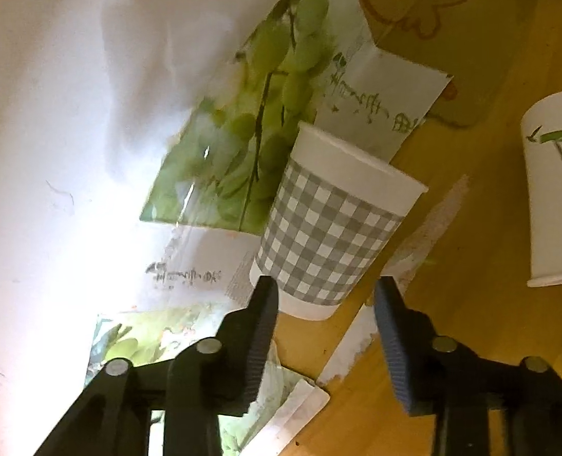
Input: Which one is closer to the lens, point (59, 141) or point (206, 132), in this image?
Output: Point (59, 141)
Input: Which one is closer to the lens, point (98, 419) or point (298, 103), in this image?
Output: Point (98, 419)
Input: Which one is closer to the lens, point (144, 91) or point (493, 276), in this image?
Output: Point (144, 91)
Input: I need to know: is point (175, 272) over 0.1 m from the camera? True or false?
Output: True
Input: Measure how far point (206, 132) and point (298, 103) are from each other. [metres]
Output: 0.063 m
